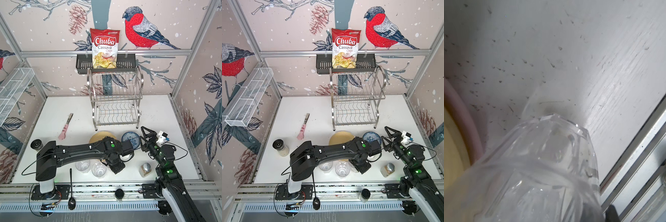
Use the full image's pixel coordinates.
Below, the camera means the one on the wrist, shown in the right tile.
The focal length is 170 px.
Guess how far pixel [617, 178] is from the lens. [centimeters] 17.6
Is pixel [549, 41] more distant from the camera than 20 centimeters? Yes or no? no
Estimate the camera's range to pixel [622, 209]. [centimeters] 19.2
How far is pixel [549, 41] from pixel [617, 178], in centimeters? 14.3
